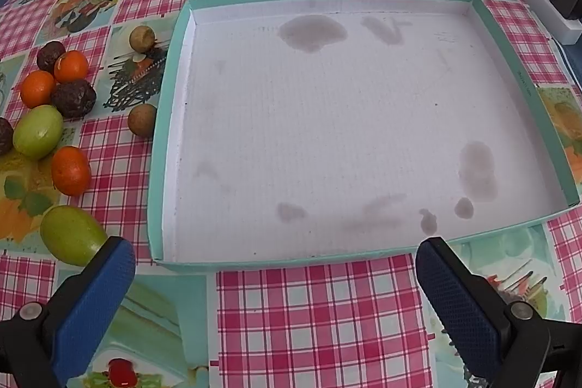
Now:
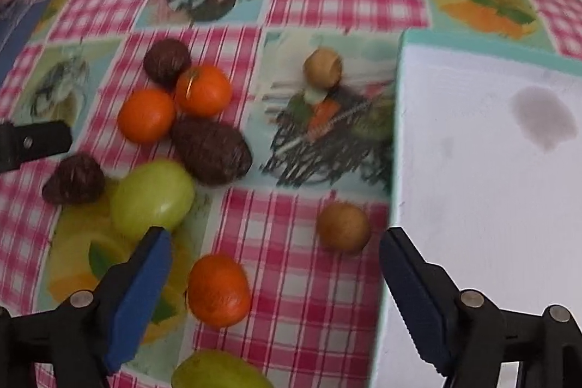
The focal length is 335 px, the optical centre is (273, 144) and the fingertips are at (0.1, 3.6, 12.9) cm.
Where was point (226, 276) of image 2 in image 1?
[70, 153]
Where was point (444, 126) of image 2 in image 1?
[219, 54]
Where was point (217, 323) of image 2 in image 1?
[68, 187]
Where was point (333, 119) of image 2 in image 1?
[148, 68]
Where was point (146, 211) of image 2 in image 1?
[30, 138]
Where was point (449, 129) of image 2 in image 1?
[223, 55]
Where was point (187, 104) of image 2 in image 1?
[58, 75]
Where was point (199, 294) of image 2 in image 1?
[56, 167]
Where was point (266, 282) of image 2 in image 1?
[104, 168]
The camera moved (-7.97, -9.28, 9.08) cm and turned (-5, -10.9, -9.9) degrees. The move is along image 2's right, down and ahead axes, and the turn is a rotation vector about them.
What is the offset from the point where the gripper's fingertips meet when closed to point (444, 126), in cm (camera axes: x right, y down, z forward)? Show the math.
In image 1: (219, 54)
Lens distortion: too large to triangulate
Depth by eye ≈ 18.2 cm
Right of the camera ≈ 10.2 cm
Down from the camera ≈ -1.0 cm
Offset = (right, down, depth) - fingertips = (10.2, -1.0, 18.2) - (0.1, 3.6, 12.9) = (10.1, -4.6, 5.3) cm
Between the fingers? no
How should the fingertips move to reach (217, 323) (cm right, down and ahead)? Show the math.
In image 1: (68, 187)
Lens distortion: too large to triangulate
Depth by eye ≈ 13.7 cm
Right of the camera ≈ -2.6 cm
Down from the camera ≈ 8.3 cm
Offset = (right, down, depth) - fingertips = (-2.6, 8.3, 13.7) - (0.1, 3.6, 12.9) = (-2.7, 4.7, 0.8) cm
Between the fingers? no
